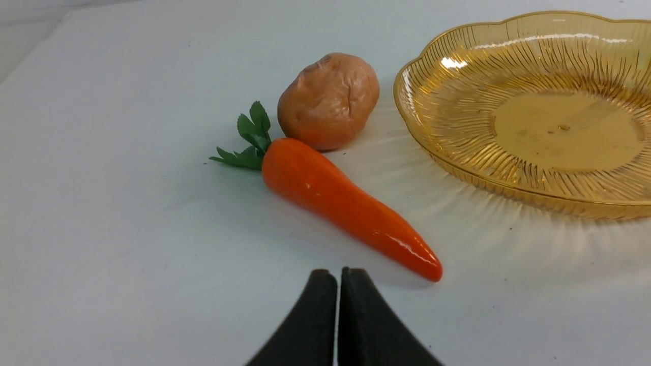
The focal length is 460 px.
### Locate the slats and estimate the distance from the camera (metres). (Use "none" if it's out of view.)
none

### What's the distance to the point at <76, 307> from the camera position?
0.269 metres.

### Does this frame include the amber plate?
Yes.

